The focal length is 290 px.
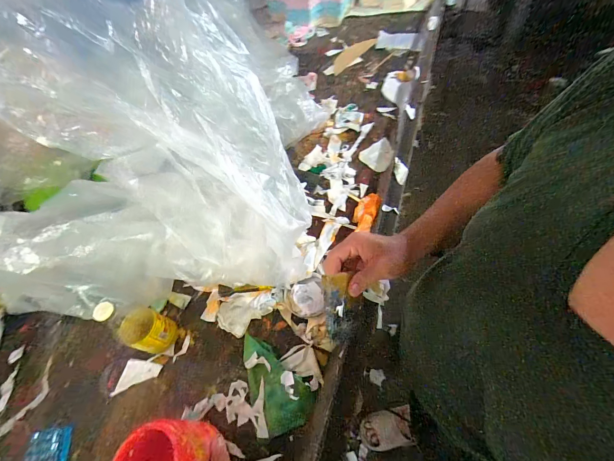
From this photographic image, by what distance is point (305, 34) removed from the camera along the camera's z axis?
1.167 meters

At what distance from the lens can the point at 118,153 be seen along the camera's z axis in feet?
1.573

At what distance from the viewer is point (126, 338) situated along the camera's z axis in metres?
0.480

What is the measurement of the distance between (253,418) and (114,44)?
1.907 feet

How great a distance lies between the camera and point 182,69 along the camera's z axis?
38.7 centimetres

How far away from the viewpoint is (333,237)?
2.152 feet

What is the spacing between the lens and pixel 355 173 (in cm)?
74.3

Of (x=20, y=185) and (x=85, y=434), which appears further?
(x=20, y=185)

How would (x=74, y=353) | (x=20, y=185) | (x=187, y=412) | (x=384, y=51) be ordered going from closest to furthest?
(x=187, y=412) → (x=74, y=353) → (x=20, y=185) → (x=384, y=51)

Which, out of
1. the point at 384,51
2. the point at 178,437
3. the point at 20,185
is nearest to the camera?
the point at 178,437

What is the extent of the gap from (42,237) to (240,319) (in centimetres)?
33.1

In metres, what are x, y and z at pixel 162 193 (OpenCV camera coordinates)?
(-0.231, -0.059, 0.463)

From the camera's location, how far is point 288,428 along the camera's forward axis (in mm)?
470

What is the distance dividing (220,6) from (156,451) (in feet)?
3.414

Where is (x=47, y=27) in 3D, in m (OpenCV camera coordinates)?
(-0.314, -0.246, 0.352)

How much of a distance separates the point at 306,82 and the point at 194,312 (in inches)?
30.42

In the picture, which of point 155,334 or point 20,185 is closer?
point 155,334

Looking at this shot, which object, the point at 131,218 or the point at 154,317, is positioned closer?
the point at 131,218

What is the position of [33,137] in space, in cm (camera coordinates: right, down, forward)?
(-44.8, -15.3, 47.7)

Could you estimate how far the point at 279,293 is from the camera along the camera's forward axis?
586 mm

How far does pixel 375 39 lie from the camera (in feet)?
3.667

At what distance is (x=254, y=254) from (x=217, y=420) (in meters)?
0.289

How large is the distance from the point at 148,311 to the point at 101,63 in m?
0.393
